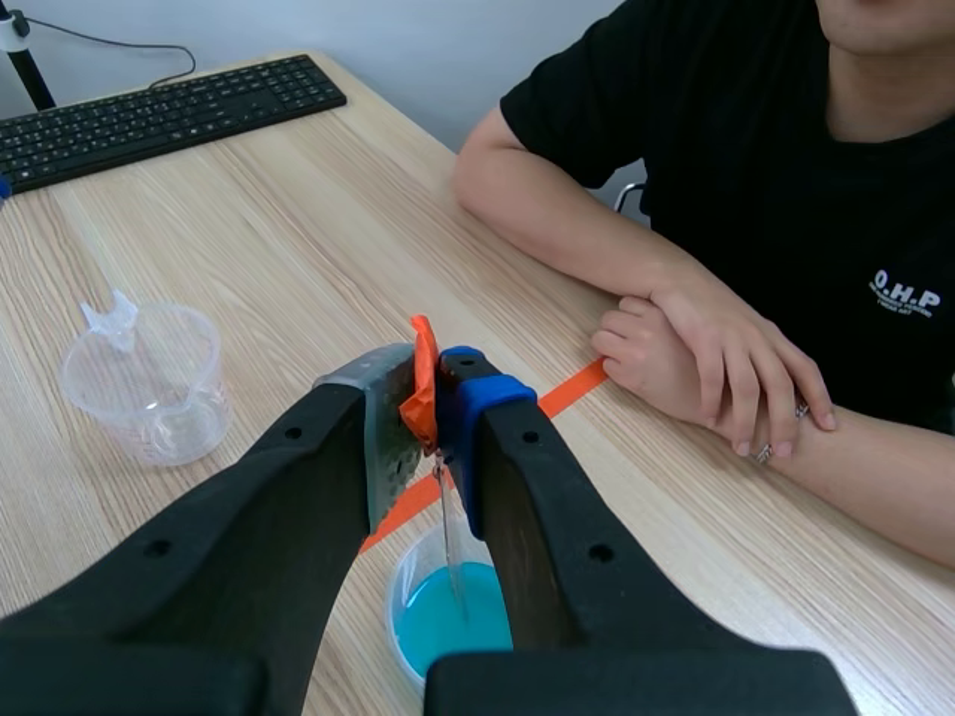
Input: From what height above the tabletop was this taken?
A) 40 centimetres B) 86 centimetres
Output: A
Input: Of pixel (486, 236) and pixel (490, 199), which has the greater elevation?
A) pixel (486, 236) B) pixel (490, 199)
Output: B
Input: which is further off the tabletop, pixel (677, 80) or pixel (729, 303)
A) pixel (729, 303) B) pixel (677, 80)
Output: B
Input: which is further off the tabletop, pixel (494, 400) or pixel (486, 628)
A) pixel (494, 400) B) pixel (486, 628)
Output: A
